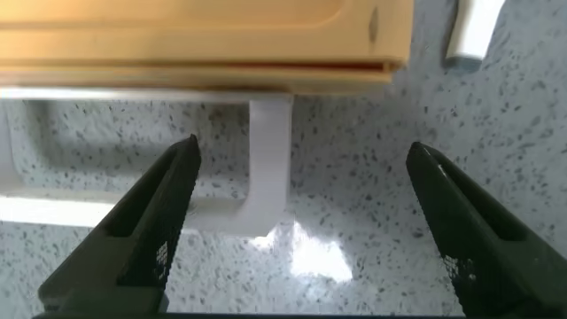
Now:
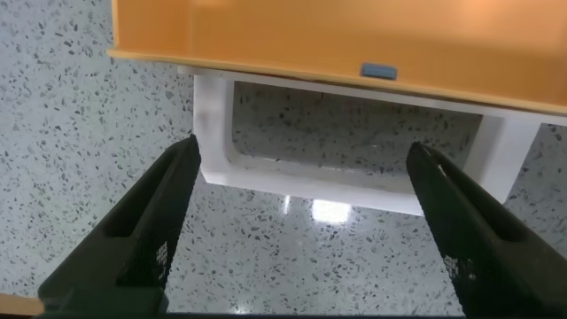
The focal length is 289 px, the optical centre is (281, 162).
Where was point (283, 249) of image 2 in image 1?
out of view
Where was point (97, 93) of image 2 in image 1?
out of view
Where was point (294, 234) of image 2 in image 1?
out of view
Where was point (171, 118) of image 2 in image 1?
out of view
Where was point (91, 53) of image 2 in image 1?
out of view
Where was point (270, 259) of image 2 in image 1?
out of view
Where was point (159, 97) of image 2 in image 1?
out of view
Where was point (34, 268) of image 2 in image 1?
out of view
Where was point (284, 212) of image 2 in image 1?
out of view
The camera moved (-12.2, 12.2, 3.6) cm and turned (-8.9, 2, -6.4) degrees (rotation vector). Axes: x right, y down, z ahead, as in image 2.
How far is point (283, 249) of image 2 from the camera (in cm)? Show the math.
Match in image 1: out of view, so can't triangulate
Depth ≈ 18.7 cm
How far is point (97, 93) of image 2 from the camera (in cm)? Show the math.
Match in image 1: out of view, so can't triangulate
Depth ≈ 16.7 cm
